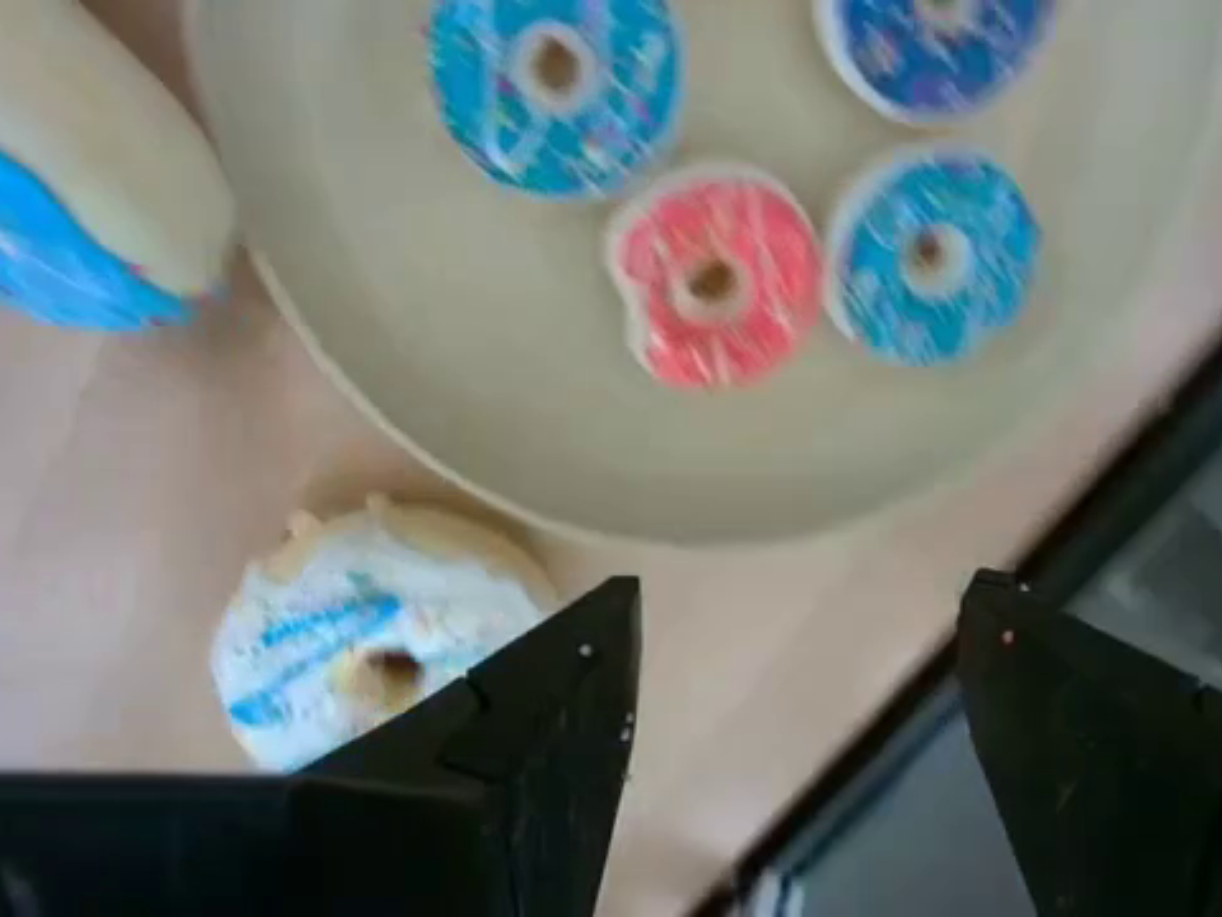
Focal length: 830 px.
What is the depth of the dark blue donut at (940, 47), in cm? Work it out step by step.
True size ≈ 3.9 cm
Opposite edges: (831, 61), (1024, 61)
Apparent size = 1024 - 831 = 193 px
Depth = focal length · true size / apparent size = 830 · 3.9 / 193 = 16.8 cm
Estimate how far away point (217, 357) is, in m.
0.18
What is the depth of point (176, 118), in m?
0.12
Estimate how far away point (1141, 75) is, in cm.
17.7
